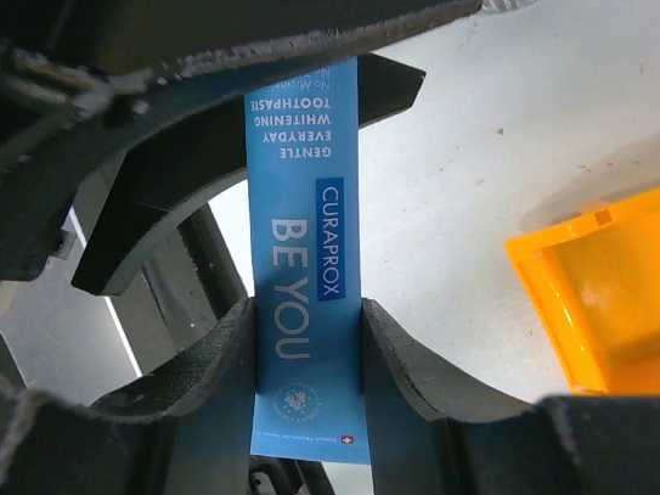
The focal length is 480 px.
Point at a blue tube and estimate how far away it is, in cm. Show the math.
Pixel: (302, 119)
Edges: (253, 264), (359, 261)
Apparent span = √((359 - 253)² + (264 - 261)²) = 106 px
Real span ≈ 2.8 cm
Depth = focal length × real span / apparent span = 480 × 2.8 / 106 = 12.7 cm
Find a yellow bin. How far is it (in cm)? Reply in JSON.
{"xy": [609, 275], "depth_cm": 31.1}
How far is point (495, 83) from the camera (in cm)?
32.4
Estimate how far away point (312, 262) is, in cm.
12.5
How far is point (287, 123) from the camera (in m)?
0.119
